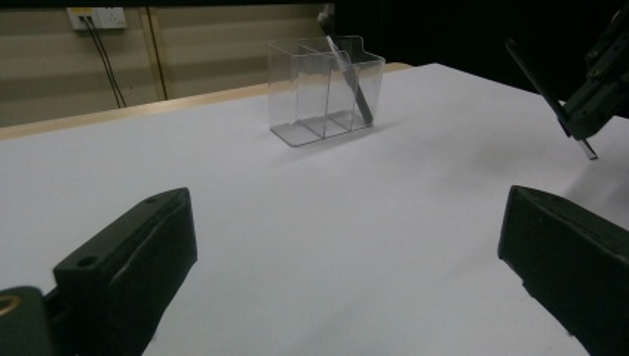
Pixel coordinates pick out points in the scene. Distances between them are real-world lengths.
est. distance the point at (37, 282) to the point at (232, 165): 0.172 m
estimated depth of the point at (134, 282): 0.064 m
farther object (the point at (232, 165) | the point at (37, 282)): the point at (232, 165)
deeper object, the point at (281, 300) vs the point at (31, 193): the point at (31, 193)
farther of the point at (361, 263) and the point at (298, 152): the point at (298, 152)
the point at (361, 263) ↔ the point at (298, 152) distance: 0.162 m
